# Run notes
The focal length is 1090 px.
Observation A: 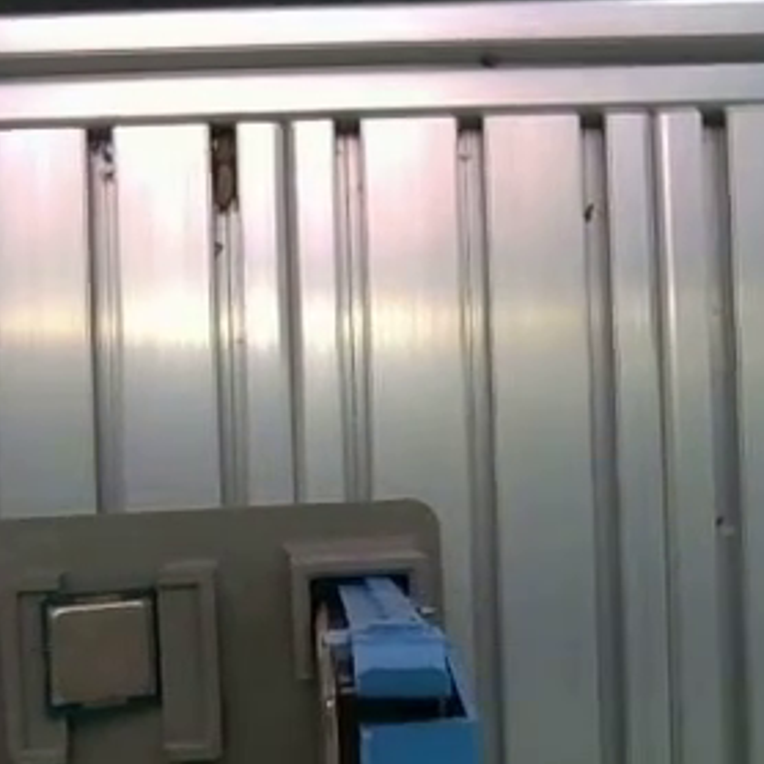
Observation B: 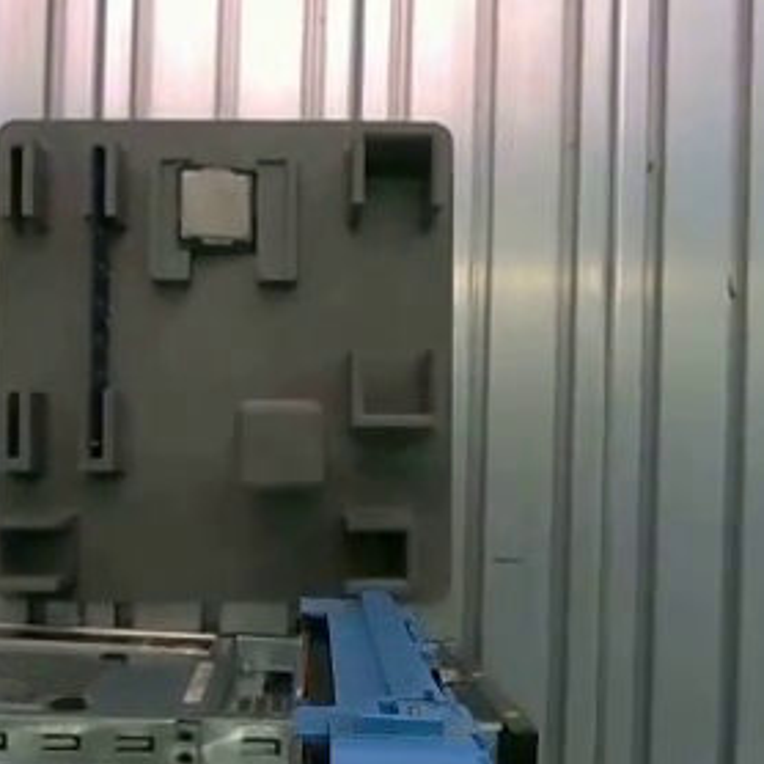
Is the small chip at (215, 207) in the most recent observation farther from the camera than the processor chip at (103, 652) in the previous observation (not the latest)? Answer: Yep
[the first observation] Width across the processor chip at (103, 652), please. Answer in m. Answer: Around 0.032 metres
